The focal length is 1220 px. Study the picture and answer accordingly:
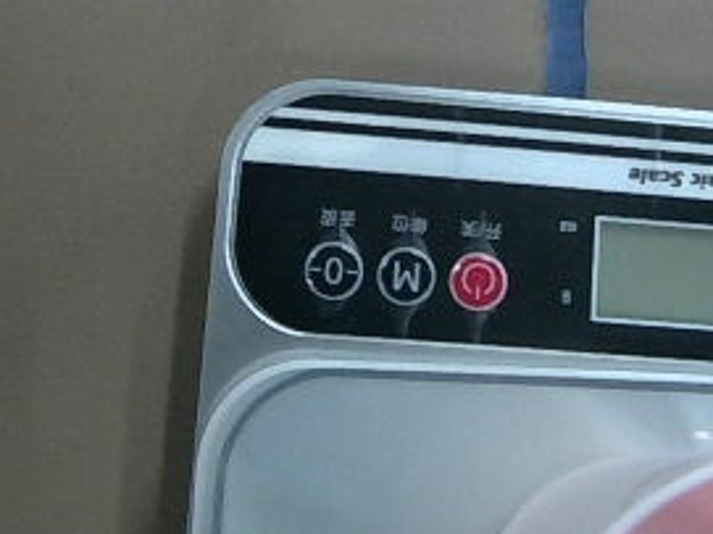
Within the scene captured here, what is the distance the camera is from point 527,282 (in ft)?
0.816

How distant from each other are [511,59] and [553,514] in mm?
98

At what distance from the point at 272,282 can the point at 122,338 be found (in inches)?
1.51

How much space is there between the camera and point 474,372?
249mm

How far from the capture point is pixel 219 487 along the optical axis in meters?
0.248

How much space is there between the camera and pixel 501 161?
0.250m

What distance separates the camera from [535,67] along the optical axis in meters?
0.268

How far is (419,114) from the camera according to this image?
0.250 meters

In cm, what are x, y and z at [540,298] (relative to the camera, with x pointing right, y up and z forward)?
(3.7, -0.6, 24.9)

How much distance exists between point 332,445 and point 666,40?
0.116 metres

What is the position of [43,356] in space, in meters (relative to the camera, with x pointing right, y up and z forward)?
(-0.065, -0.018, 0.263)

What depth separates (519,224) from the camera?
0.816 feet

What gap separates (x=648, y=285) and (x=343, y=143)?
2.71 inches

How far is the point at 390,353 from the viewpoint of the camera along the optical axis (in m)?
0.248

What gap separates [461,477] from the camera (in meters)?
0.249

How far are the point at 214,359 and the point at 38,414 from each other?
4.3 cm

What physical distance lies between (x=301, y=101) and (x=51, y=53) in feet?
0.188

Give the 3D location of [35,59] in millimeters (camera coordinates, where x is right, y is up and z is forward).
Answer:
(-69, 45, 264)
